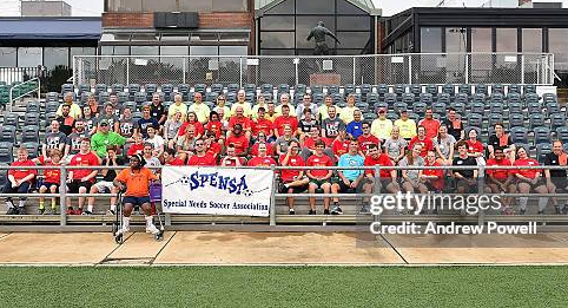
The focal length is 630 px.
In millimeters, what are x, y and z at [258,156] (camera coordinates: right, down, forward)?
(-505, 47, 12531)

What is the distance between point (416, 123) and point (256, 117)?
422 centimetres

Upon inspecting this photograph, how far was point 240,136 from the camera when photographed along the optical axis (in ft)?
44.9

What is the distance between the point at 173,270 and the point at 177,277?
0.42m

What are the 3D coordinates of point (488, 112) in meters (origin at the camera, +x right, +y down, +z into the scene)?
(6.02, -1.22, 18.42)

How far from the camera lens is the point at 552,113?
17.6 meters

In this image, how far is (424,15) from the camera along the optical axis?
26.0m

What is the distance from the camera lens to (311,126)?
14597mm

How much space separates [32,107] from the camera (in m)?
18.8

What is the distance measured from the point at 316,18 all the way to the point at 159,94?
14.2 m

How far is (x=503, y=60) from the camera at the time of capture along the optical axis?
21118 millimetres

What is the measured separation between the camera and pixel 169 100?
65.3 feet

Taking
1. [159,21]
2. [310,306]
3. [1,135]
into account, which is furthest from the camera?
[159,21]

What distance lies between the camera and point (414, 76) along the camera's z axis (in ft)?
70.2

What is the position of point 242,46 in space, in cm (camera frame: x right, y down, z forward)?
(-188, -483, 2822)

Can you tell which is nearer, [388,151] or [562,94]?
[388,151]

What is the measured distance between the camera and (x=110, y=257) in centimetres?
917

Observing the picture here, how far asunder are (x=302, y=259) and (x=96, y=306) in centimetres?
334

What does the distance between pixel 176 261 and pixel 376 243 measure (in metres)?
3.29

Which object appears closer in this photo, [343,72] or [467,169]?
[467,169]

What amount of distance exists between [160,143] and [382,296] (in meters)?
8.03

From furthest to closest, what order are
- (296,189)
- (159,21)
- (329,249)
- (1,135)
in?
1. (159,21)
2. (1,135)
3. (296,189)
4. (329,249)

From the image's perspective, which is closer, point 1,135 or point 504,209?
point 504,209
